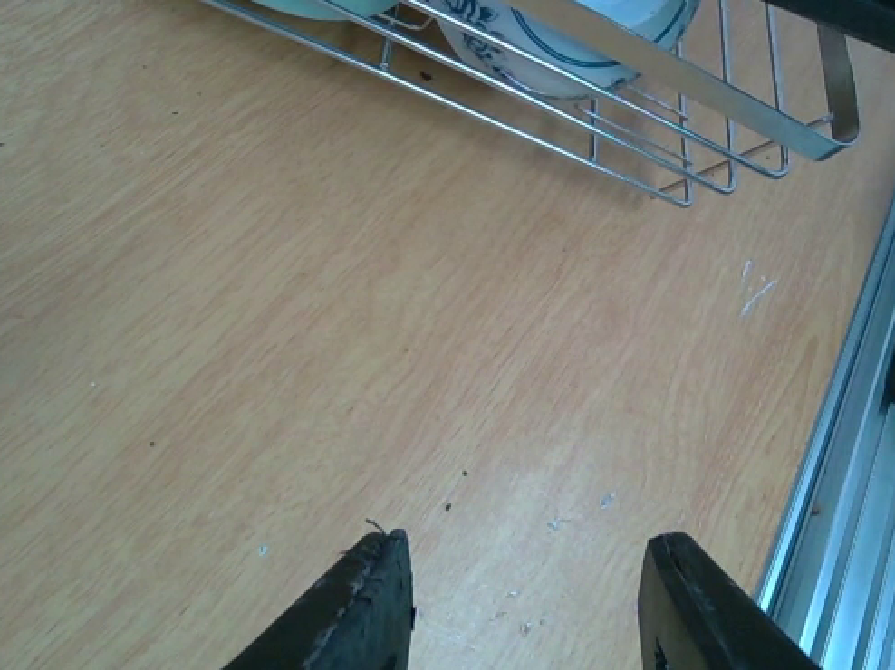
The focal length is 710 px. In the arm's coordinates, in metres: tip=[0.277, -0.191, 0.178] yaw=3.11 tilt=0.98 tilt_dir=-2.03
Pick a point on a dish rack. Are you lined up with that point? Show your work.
Dish rack: pixel (727, 95)
Going straight down, the gripper lands at: (253, 598)
Gap right in the image ≈ 0.117 m
Gap up in the image ≈ 0.174 m
Image right, in the arm's axes = (cos(yaw), sin(yaw)) = (cos(3.11), sin(3.11)) = (-1.000, 0.032)
Image up, in the arm's axes = (-sin(yaw), cos(yaw)) = (-0.032, -1.000)
Move = gap right × image right + gap up × image up = 0.117 × (-1.000, 0.032) + 0.174 × (-0.032, -1.000) = (-0.123, -0.170) m
Goal = tip + move = (0.277, -0.191) + (-0.123, -0.170) = (0.154, -0.361) m
Length of the move = √((-0.123)² + (-0.170)²) = 0.210 m
Lined up (within 0.02 m)? 0.210 ≥ 0.02, so no
